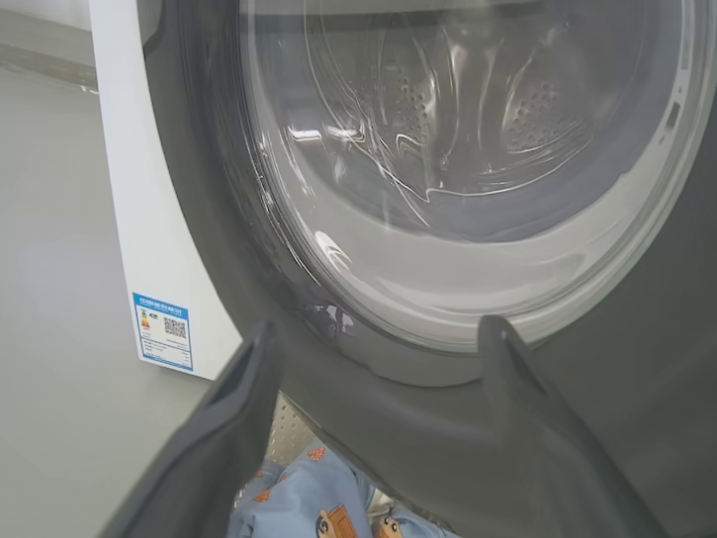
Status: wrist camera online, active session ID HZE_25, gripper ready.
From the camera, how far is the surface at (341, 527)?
43.7 cm
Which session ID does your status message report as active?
HZE_25
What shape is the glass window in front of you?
The glass window is round.
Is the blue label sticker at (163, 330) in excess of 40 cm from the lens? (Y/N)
Y
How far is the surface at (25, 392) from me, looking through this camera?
58.3 cm
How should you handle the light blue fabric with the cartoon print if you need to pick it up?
Pinch a loose fold of the fabric gently and lift it slowly so it doesn't snag or slip out.
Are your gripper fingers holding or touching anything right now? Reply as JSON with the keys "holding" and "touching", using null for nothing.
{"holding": null, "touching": null}
